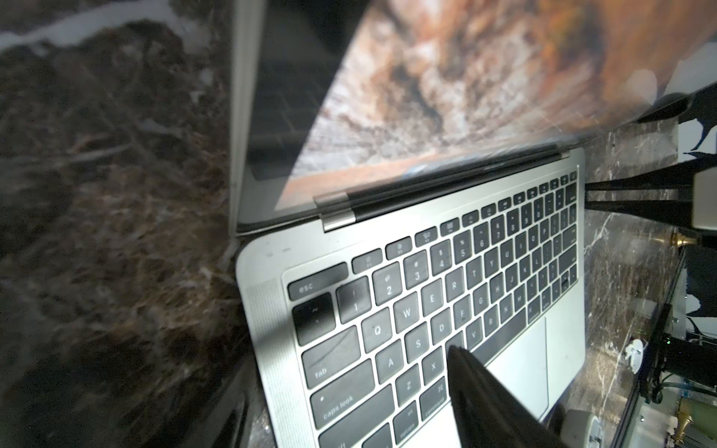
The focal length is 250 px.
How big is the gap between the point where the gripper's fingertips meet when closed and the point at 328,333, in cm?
1.5

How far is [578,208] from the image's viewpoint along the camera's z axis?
24.0 cm

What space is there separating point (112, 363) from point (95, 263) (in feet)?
0.10

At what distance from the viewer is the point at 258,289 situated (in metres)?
0.09

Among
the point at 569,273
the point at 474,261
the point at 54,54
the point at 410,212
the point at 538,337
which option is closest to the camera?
the point at 54,54

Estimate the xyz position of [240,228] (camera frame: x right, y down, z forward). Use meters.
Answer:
(-0.041, 0.004, 0.093)

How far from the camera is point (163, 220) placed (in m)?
0.08

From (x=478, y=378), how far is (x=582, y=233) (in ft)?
0.85

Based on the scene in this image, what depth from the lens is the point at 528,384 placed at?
20.7cm

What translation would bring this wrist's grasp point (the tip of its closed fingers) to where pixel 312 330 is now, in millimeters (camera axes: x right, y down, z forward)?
(-16, -8, 6)

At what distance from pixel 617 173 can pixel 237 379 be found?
455 mm

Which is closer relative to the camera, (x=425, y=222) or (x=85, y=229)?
(x=85, y=229)

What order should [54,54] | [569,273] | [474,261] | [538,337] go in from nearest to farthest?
[54,54] → [474,261] → [538,337] → [569,273]

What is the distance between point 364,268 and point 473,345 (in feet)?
0.34

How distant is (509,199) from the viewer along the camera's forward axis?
176 millimetres

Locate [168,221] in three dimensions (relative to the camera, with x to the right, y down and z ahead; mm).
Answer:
(-59, 1, 81)

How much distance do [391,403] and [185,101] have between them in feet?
0.48

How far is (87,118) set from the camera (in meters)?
0.07

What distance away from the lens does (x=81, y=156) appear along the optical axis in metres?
0.07

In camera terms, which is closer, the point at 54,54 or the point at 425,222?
the point at 54,54

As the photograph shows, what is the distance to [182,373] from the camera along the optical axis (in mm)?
87

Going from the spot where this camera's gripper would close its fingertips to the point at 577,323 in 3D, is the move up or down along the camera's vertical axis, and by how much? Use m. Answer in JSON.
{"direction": "down", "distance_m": 0.051}

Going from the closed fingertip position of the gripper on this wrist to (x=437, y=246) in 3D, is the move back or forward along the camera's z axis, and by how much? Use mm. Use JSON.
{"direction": "forward", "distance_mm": 44}

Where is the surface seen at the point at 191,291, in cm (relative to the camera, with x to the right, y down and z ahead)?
(-5.5, 2.4, 8.6)

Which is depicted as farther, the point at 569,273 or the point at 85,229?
the point at 569,273

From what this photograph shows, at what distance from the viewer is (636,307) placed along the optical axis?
0.41 metres

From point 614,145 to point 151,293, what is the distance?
18.23 inches
